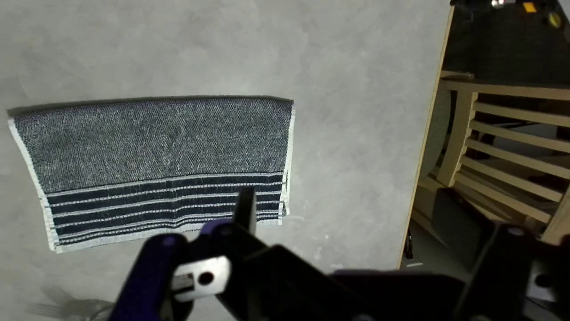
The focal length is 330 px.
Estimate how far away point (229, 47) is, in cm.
51.4
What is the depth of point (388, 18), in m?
0.566
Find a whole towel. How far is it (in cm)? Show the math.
Position in the image: (156, 142)
Edge pixels: (33, 181), (291, 148)
Span in the image = √((291 − 33)² + (181 − 148)²) = 260 px
Real span ≈ 41.6 cm
Depth = focal length × real span / span in the image = 330 × 41.6 / 260 = 52.8 cm
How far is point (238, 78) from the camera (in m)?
0.535
